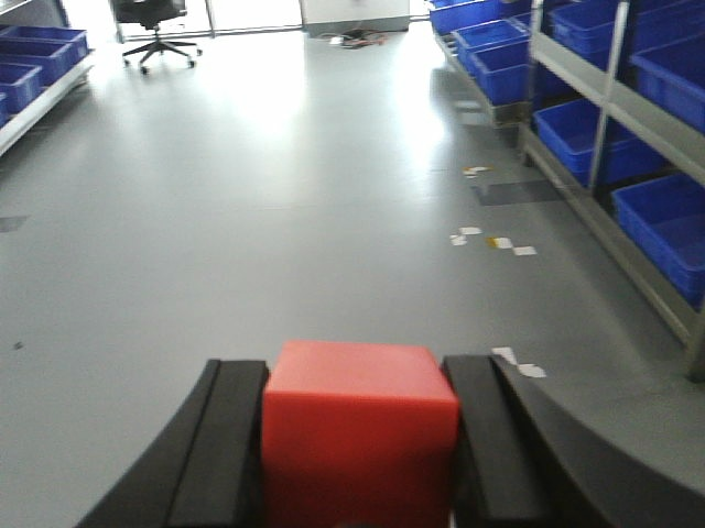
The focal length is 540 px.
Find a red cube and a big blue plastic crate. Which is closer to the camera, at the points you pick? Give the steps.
Red cube: at (360, 417), depth: about 9.1 cm
Big blue plastic crate: at (659, 211), depth: about 164.8 cm
Depths: 9.1 < 164.8
Closer: red cube
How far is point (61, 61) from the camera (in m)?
3.20
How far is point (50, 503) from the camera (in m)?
1.20
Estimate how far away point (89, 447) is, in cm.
131.9
